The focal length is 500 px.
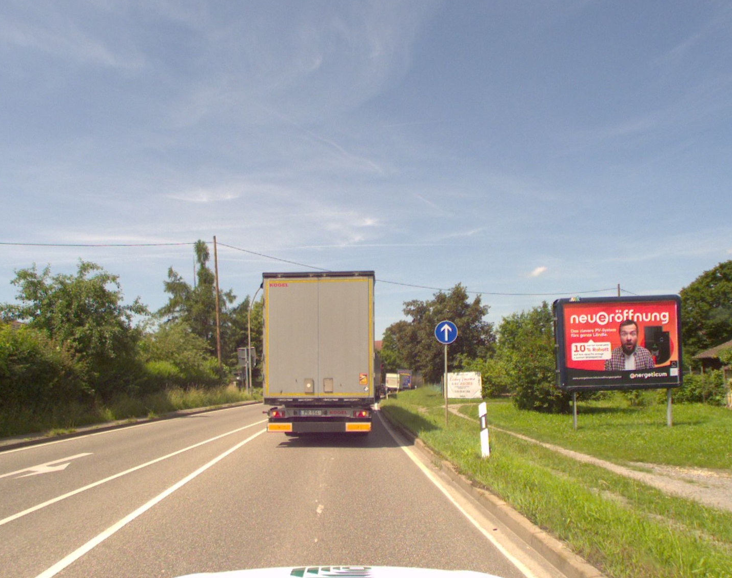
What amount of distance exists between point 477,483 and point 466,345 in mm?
32529

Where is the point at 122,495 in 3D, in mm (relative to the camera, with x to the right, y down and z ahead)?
(-3306, 2727, 6124)

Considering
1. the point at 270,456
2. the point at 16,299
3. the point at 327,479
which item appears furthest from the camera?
the point at 16,299

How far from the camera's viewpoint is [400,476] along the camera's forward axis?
7.51 metres

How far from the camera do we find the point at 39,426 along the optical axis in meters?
13.5

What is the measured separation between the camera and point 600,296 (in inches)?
634

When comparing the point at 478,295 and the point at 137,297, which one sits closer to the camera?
the point at 137,297

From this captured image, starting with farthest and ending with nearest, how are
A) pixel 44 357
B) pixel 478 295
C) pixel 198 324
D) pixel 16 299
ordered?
pixel 198 324
pixel 478 295
pixel 16 299
pixel 44 357

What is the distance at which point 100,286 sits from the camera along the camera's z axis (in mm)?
19214

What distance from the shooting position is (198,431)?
14530 millimetres

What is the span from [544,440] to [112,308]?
54.7 ft

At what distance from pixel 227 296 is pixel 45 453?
3587 centimetres

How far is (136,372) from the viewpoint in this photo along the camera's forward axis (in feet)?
70.2

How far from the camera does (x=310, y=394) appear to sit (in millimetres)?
11045

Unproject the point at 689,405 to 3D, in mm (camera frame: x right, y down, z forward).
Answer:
(14504, 5290, 23282)

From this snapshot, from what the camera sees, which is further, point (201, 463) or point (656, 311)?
point (656, 311)

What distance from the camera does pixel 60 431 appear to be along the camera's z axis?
1236 centimetres

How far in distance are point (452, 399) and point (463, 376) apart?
1.94 meters

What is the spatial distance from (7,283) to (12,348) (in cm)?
636

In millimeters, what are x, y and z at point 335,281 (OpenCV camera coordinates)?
(-762, -145, 11567)

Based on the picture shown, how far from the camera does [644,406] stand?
2312cm

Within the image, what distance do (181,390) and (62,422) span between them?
41.6 feet
